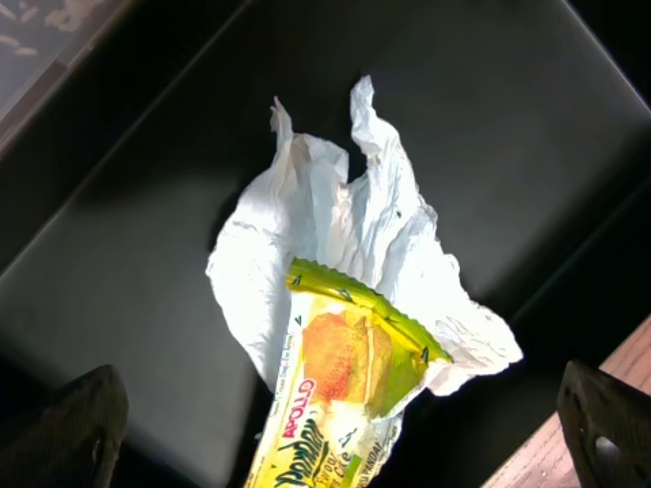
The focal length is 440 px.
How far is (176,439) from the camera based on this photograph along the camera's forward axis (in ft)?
0.594

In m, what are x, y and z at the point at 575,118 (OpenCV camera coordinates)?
(0.104, -0.052, 0.180)

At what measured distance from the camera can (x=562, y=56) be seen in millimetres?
175

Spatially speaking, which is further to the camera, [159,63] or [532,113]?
[532,113]

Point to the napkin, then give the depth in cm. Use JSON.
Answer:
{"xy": [351, 258], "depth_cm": 15.4}

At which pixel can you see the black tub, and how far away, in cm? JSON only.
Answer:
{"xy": [107, 244], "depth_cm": 16.4}

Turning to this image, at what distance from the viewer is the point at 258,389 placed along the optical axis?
182 mm

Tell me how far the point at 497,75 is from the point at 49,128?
0.517 feet

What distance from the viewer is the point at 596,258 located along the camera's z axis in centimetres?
18.4

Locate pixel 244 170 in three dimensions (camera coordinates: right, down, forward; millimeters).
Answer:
(-30, -28, 166)

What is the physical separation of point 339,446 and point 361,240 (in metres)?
0.076

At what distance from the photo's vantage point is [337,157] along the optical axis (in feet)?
0.521

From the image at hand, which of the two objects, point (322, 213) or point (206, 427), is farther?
point (206, 427)

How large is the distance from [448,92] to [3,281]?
0.595 ft

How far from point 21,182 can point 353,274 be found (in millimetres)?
108

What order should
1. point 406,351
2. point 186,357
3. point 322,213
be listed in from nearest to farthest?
1. point 406,351
2. point 322,213
3. point 186,357

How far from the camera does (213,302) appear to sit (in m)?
0.173

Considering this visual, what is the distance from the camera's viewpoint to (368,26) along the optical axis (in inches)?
6.41

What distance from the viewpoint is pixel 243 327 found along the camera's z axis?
0.531 feet
